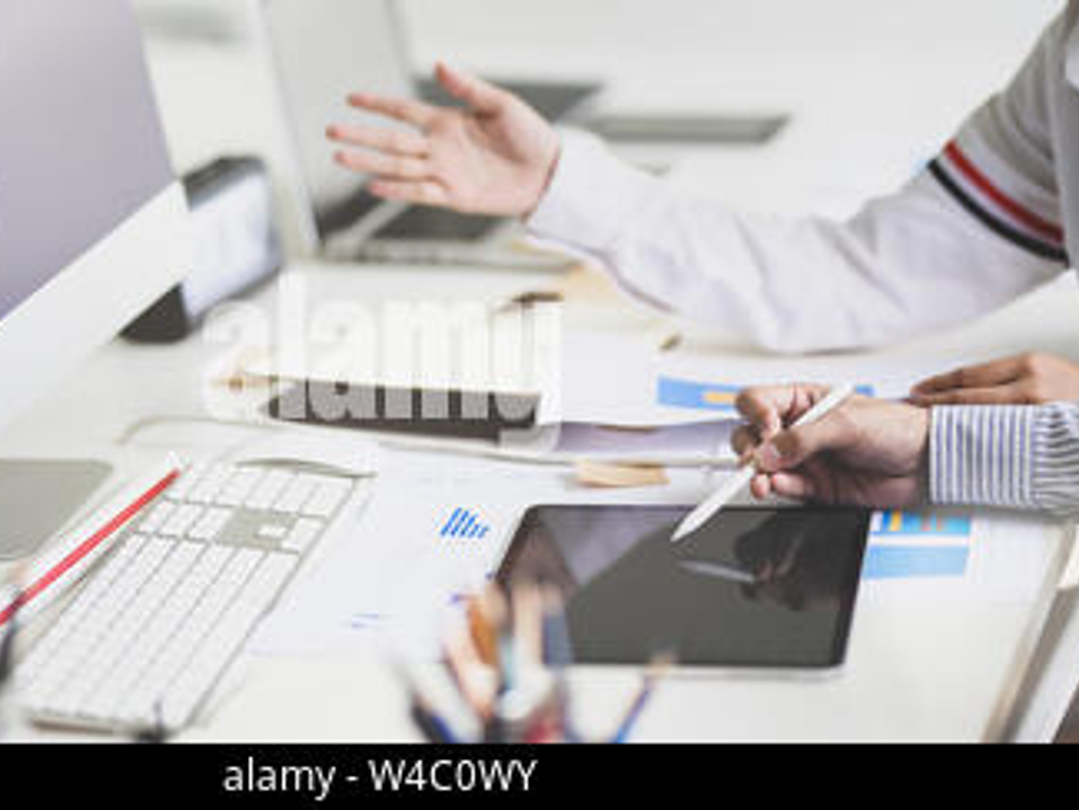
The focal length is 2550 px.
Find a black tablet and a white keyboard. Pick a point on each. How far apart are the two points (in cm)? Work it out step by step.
Black tablet: at (698, 585), depth ≈ 161.6 cm
White keyboard: at (177, 599), depth ≈ 160.4 cm
Difference in the image plane ≈ 33.0 cm
Depth difference = 161.6 - 160.4 = 1.2 cm
Total distance = √(difference in the image plane² + depth difference²) = √(33.0² + 1.2²) = 33.0 cm
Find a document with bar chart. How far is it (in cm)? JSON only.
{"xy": [954, 552], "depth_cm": 166.9}
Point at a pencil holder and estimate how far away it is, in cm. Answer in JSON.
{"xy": [516, 675], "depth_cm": 146.5}
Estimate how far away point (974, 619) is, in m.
1.590
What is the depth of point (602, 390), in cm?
191.6
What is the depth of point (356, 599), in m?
1.637
